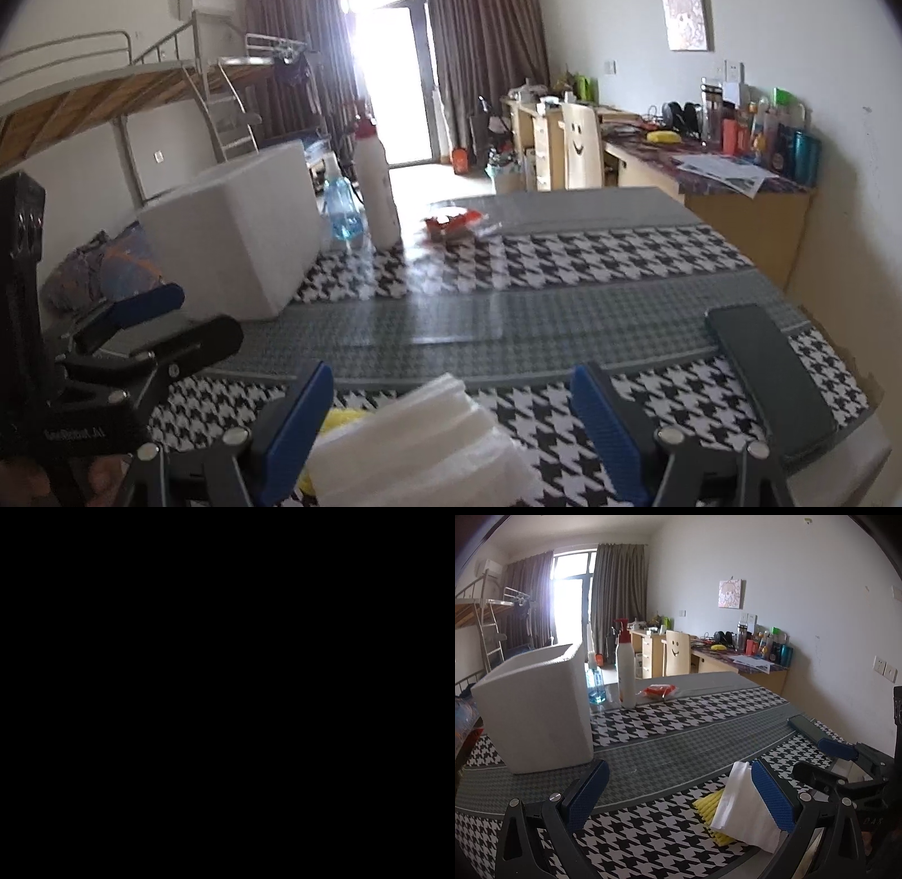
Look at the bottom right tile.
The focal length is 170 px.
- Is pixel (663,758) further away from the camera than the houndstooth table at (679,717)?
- no
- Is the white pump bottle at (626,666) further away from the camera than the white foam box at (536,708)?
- yes
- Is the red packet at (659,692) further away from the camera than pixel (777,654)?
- no
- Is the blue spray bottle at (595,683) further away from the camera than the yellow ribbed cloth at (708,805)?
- yes
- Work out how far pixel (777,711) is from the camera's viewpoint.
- 0.416 m
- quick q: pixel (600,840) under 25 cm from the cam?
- yes
